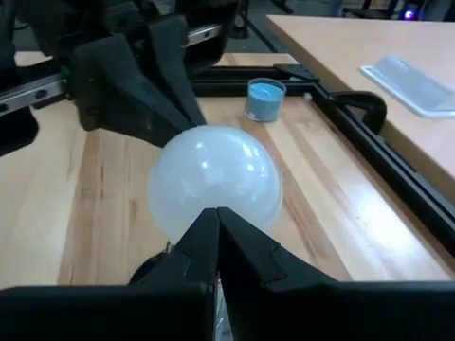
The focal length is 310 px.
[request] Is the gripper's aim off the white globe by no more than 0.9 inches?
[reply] yep
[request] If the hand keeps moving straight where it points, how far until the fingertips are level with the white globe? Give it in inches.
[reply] approx. 0.9 inches
